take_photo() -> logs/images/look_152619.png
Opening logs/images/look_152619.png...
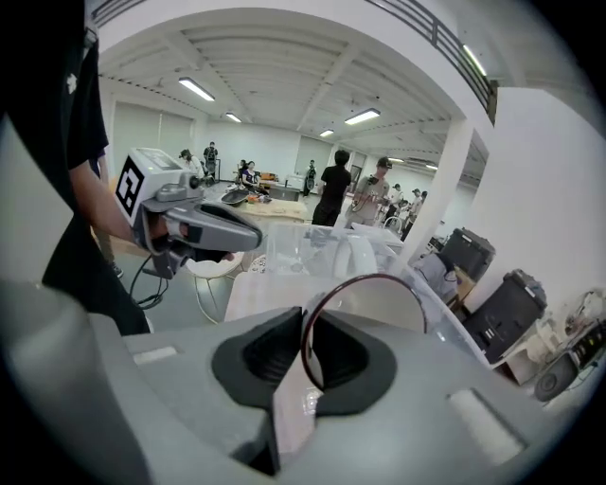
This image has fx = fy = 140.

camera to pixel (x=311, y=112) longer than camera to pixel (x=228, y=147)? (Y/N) N
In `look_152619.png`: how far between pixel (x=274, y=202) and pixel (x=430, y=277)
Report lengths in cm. 221 centimetres
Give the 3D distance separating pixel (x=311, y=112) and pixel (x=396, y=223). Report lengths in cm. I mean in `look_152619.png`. 463 centimetres
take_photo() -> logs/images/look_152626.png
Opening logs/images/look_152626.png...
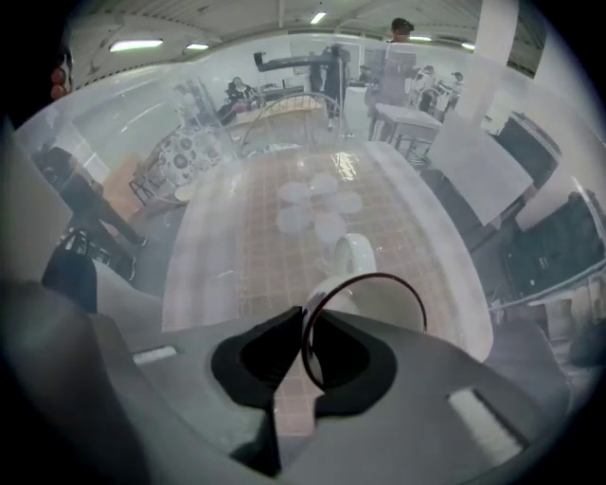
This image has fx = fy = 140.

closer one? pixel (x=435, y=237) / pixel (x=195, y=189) pixel (x=435, y=237)
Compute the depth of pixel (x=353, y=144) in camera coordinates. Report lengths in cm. 38 centimetres
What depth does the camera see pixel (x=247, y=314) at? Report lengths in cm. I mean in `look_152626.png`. 20 centimetres
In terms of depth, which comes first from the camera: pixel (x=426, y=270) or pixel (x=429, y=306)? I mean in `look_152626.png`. pixel (x=429, y=306)
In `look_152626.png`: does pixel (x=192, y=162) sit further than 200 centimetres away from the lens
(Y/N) N
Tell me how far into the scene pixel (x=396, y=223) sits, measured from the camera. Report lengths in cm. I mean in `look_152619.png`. 490 centimetres
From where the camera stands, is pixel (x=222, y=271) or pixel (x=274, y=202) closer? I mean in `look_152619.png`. pixel (x=222, y=271)
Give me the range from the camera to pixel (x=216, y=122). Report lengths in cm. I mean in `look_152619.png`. 398 centimetres
